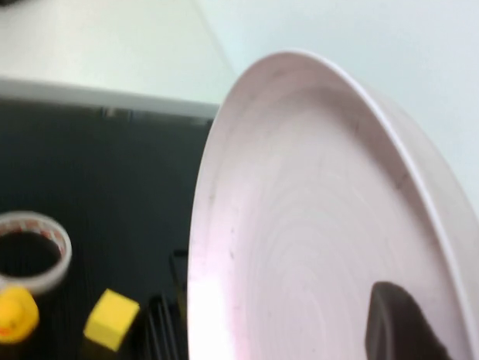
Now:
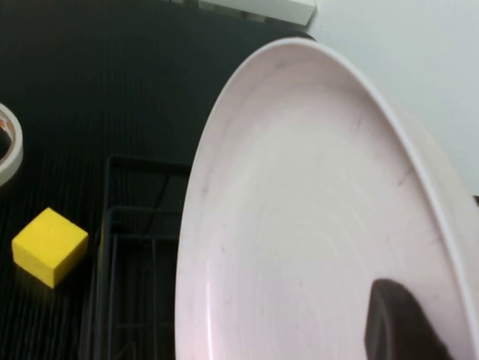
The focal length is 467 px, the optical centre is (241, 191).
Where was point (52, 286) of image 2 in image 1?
[116, 350]
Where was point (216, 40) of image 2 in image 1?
[186, 145]
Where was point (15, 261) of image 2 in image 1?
[86, 336]
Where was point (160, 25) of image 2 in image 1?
[143, 139]
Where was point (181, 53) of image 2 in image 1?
[163, 158]
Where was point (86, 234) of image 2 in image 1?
[137, 304]
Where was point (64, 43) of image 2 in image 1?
[76, 164]
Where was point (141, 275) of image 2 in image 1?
[177, 331]
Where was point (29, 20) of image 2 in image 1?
[45, 149]
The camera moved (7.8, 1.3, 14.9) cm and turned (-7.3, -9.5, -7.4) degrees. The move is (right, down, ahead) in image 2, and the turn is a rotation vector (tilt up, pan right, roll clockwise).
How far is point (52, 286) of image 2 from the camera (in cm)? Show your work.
Match in image 1: (116, 350)
Lens distortion: small
Corrected for the turn = (116, 350) rotated by (7.3, 9.5, 7.4) degrees = (184, 271)
Disparity in x = 184 − 52 = 132 px
Pixels from centre = 184 − 241 = -57 px
Depth = (focal length × move right − pixels from centre × move ahead) ÷ disparity = (467 × 7.8 − (-57) × 14.9) ÷ 132 = (3642.6 − (-849.3)) ÷ 132 = 4491.9 ÷ 132 = 34.0 cm
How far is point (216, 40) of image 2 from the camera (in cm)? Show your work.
Match in image 1: (186, 145)
Lens distortion: small
Corrected for the turn = (186, 145) rotated by (7.3, 9.5, 7.4) degrees = (274, 82)
Disparity in x = 274 − 216 = 58 px
Pixels from centre = 274 − 241 = 33 px
Depth = (focal length × move right − pixels from centre × move ahead) ÷ disparity = (467 × 7.8 − 33 × 14.9) ÷ 58 = (3642.6 − 491.7) ÷ 58 = 3150.9 ÷ 58 = 54.3 cm
